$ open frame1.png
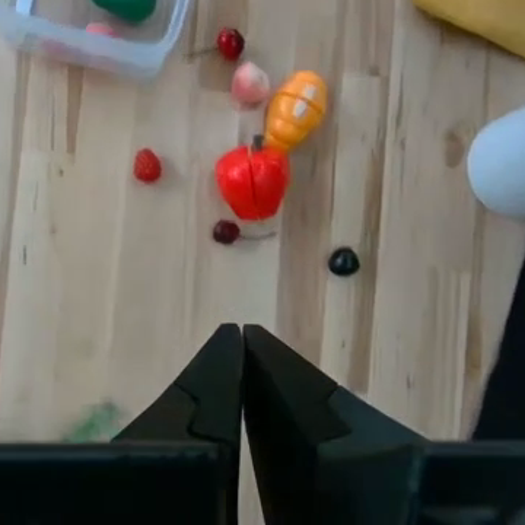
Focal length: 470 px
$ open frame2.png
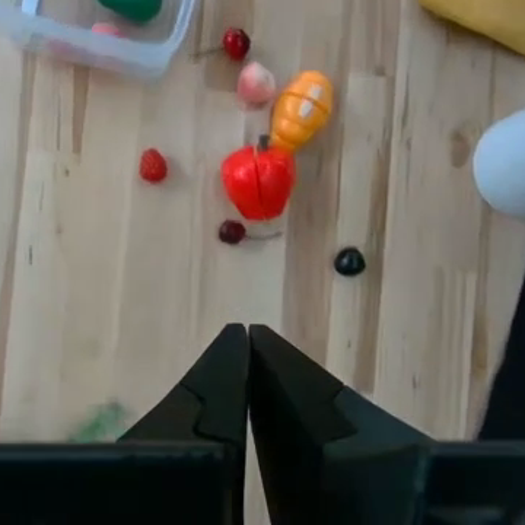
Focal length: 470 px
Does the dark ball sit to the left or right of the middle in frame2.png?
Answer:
right
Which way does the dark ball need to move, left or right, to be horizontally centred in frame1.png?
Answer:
left
